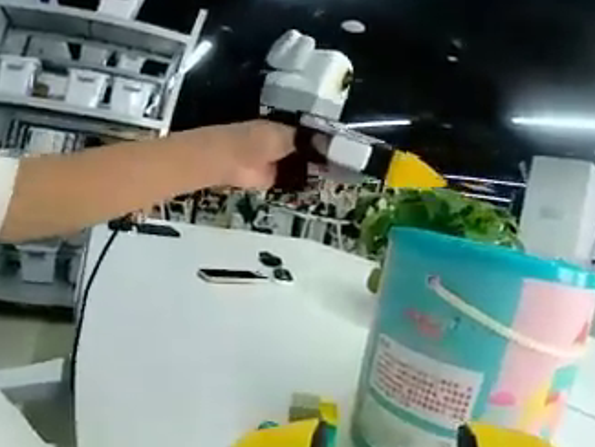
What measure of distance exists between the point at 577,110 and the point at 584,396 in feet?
13.60

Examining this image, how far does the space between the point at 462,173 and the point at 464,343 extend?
6.19 metres

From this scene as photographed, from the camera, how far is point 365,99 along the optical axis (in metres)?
5.41

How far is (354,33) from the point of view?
3.58 meters

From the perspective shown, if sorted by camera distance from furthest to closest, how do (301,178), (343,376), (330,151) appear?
(343,376), (301,178), (330,151)

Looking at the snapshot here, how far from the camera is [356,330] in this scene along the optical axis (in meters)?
0.66

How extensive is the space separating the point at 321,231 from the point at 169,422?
22.120 feet

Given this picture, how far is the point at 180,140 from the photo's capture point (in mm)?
351

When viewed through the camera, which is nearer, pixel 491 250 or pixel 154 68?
pixel 491 250

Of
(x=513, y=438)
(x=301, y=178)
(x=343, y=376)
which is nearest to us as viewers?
(x=513, y=438)

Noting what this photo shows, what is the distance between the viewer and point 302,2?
3213 millimetres

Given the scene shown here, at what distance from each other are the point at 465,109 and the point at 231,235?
4.11 meters

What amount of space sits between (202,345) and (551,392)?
0.41m

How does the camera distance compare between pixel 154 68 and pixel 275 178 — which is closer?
pixel 275 178

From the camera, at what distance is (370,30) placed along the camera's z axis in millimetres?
3410

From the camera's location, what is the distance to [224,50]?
15.428ft

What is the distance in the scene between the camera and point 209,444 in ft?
0.91

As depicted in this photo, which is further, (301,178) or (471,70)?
(471,70)

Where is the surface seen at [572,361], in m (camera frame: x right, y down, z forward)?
(0.201, 0.103, 0.218)

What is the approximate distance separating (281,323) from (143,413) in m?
0.36

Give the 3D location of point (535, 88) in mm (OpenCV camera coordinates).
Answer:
(2404, -1487, 3285)

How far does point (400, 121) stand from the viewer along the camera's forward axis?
5.76 meters

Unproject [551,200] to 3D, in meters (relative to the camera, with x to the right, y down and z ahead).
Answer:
(3.782, -0.412, 4.854)
